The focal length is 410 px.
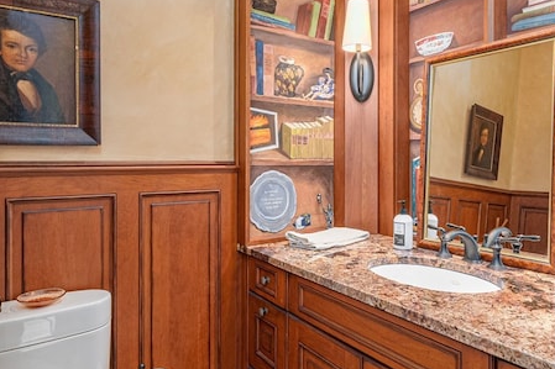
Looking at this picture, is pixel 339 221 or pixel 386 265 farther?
pixel 339 221

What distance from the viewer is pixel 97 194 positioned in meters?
1.64

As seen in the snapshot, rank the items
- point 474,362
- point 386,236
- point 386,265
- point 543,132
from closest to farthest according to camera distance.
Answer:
point 474,362
point 543,132
point 386,265
point 386,236

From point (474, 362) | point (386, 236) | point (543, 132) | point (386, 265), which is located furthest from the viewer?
point (386, 236)

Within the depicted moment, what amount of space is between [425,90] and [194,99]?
3.39 ft

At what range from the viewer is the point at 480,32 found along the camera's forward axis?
5.32 feet

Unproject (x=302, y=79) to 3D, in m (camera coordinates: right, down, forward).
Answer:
(0.13, -0.54, 2.06)

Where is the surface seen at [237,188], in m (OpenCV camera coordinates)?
(-0.18, 0.01, 1.92)

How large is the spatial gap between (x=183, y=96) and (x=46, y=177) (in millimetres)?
598

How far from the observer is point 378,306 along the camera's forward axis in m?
1.18

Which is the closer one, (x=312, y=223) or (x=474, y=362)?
(x=474, y=362)

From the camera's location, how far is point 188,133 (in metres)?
1.81

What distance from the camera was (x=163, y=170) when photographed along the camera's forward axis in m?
1.75

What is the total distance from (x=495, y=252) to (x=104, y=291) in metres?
1.41

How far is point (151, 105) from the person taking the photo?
1716 mm

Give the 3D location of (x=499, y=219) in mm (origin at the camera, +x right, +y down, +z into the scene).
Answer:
(849, 132, 1495)

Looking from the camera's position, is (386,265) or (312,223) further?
(312,223)

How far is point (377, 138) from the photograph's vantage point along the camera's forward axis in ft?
6.63

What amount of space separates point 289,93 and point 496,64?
0.95 m

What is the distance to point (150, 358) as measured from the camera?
177cm

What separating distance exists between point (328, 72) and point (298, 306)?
1.22 metres

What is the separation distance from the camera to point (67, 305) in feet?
4.63

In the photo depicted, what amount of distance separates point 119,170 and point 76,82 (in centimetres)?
36
